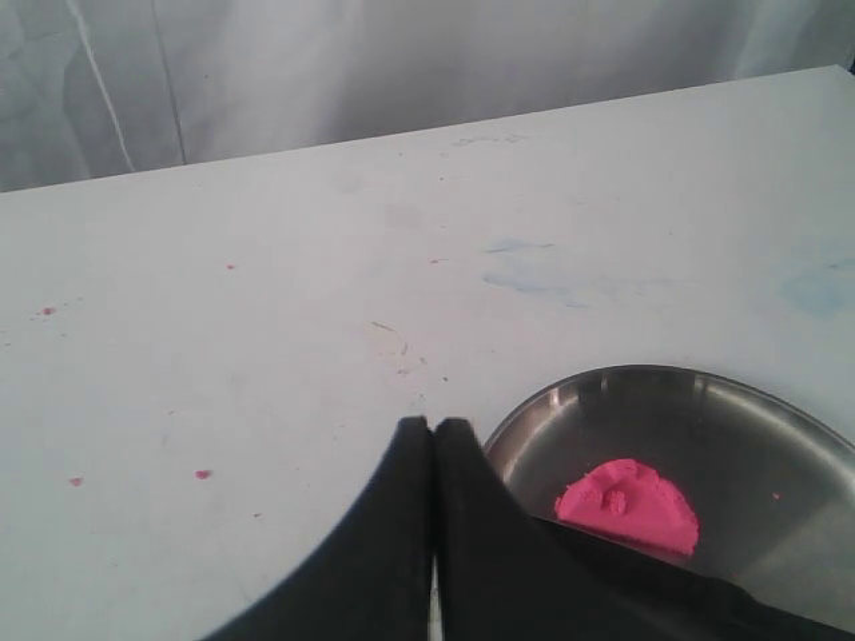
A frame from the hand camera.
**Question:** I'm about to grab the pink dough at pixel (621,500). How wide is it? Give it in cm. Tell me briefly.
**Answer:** I'd say 4.0 centimetres.

